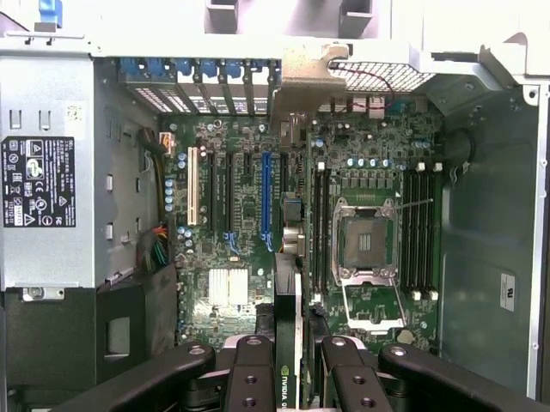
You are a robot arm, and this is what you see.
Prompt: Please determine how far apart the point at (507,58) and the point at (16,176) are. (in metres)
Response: 0.363

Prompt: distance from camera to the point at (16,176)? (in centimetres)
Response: 23.5

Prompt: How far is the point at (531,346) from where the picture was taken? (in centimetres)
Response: 25.3

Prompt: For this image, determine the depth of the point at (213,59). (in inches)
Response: 9.4

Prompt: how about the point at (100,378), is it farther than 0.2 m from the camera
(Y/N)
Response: Y

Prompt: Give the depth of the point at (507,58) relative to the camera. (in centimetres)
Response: 24.5

